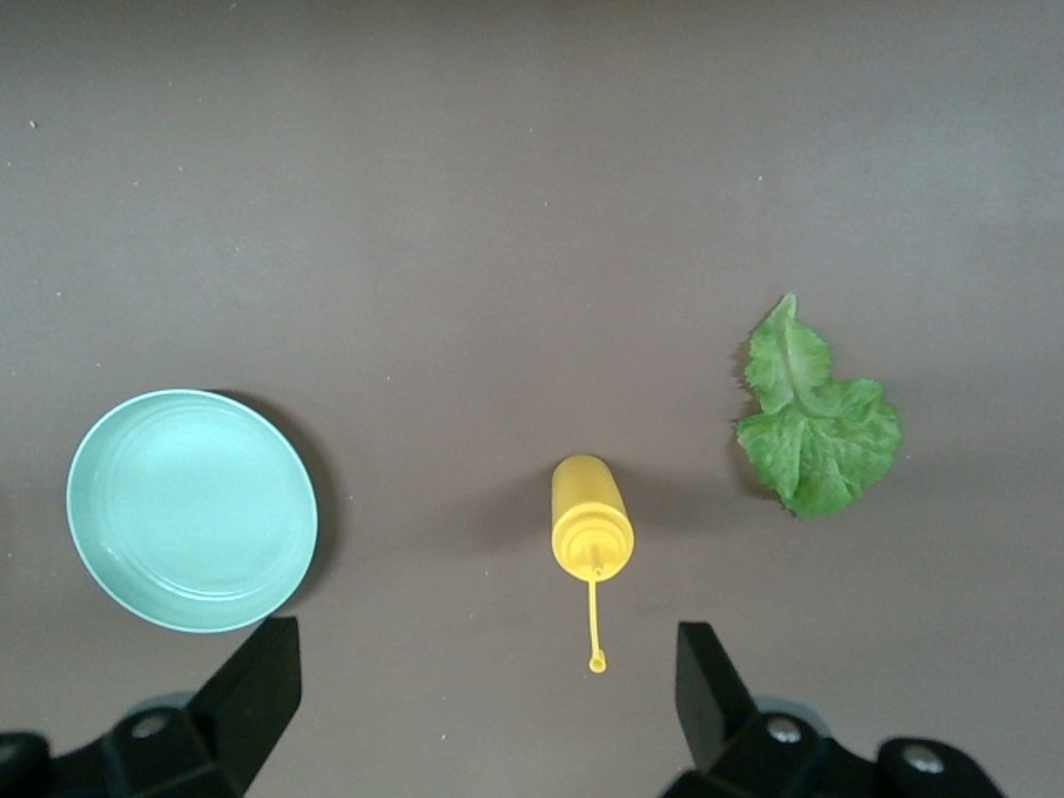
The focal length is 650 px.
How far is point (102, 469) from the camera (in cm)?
50.9
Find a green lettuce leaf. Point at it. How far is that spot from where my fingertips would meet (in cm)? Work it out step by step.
Where the fingertips would meet: pixel (493, 636), depth ≈ 16.4 cm
Green lettuce leaf: pixel (822, 439), depth ≈ 49.4 cm
Forward = object depth − fingertip depth = 49.4 − 16.4 = 33.0 cm
Right of the fingertips ≈ 23.1 cm
Down from the fingertips ≈ -3.1 cm
Straight-line distance = √(forward² + right² + down²) = √(33.0² + 23.1² + (-3.1)²) = 40.4 cm
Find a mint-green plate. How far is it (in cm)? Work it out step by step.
Location: (190, 497)
Opposite edges: (68, 510), (315, 510)
Apparent size = 315 − 68 = 247 px
Real size ≈ 19.6 cm
Distance from the camera = focal length × real size / apparent size = 650 × 19.6 / 247 = 51.6 cm
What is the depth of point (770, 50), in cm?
46.0
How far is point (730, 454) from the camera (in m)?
0.509
